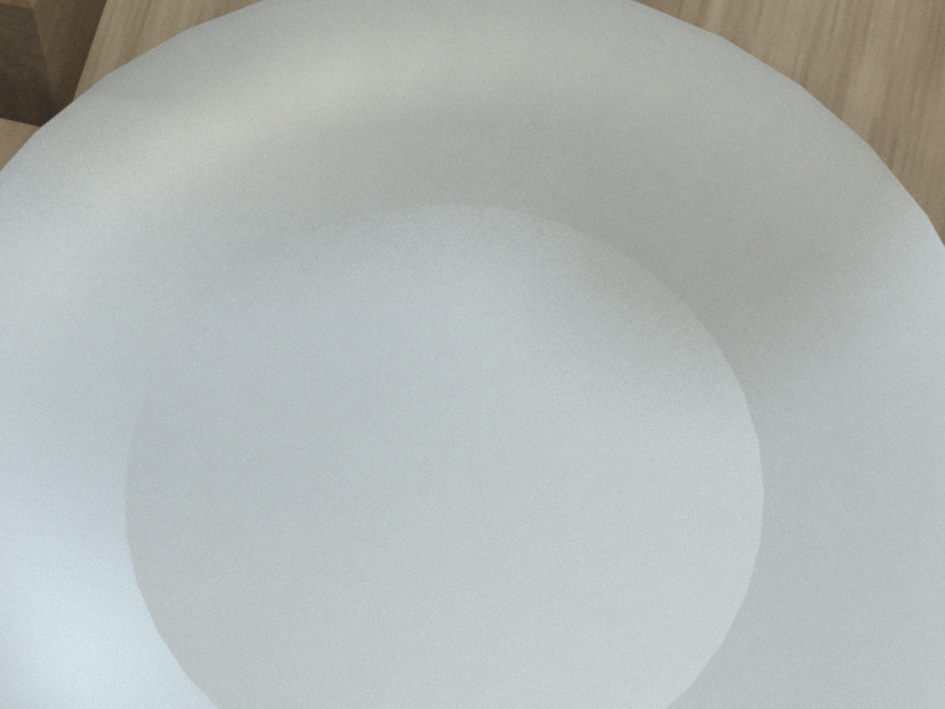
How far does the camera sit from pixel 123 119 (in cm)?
68.6

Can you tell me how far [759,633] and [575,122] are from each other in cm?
11.5

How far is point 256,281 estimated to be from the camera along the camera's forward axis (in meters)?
0.683

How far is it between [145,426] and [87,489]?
0.72 inches

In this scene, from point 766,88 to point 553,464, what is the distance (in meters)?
0.090

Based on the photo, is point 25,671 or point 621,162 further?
point 621,162

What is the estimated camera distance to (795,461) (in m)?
0.663

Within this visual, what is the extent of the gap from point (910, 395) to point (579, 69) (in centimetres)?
9.8

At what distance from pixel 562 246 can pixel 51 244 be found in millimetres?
103

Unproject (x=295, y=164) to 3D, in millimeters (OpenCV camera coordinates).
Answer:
(-36, -39, 689)

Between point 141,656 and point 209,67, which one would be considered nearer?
point 141,656

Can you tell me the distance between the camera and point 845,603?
2.119 feet

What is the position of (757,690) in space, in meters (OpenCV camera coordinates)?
(0.054, 0.064, 0.641)

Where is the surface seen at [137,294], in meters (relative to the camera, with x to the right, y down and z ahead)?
(-0.067, -0.012, 0.678)

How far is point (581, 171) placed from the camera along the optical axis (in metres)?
0.689

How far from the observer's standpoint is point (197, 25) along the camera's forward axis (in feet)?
2.275

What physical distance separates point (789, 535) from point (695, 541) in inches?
0.72

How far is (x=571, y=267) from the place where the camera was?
68.4cm

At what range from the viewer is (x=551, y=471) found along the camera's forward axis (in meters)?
0.665

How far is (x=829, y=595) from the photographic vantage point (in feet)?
2.124
